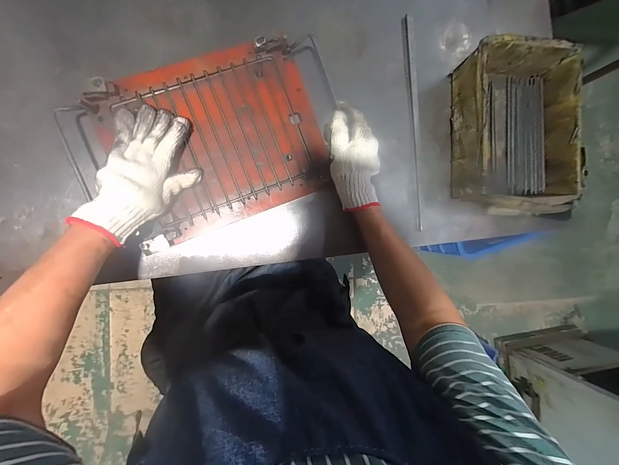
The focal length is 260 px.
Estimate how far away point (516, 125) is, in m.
0.40
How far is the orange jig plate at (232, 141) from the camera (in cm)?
39.1
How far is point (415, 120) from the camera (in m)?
0.44
